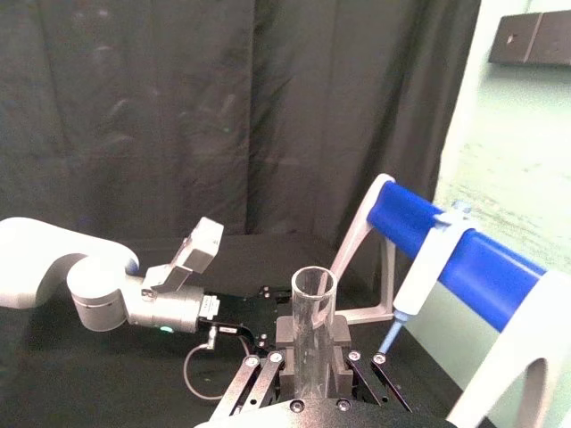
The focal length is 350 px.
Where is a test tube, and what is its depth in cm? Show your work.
Location: (314, 283)
Endpoints: (293, 332), (332, 332)
Size in pixels = 332 − 293 = 39 px
Physical size ≈ 1.8 cm
Distance from the camera = focal length × physical size / size in pixels = 350 × 1.8 / 39 = 16.2 cm
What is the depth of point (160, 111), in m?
0.705
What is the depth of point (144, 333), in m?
0.539
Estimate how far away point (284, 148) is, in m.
0.830
